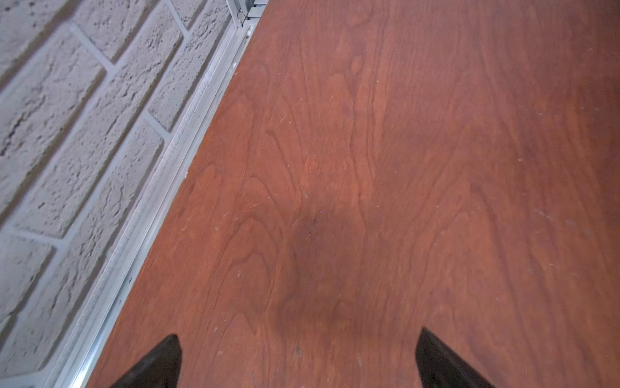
Answer this for the image: the spot at (x=477, y=278) closer to the camera than the spot at (x=541, y=68)? True or false? -> true
From the camera, how far is the spot at (x=122, y=373)? No need to be exact. -> 179 millimeters
Which of the spot at (x=250, y=6) and the spot at (x=125, y=52) is at the front, depth-wise? -> the spot at (x=125, y=52)
Say the depth of the spot at (x=253, y=242). No need to be exact. -> 210 millimeters
Depth of the spot at (x=88, y=236) from the viewer? No need to be exact. -> 234 millimeters
Can you estimate how far the spot at (x=541, y=68) is from the spot at (x=253, y=242)? No need to be exact. -> 314 millimeters
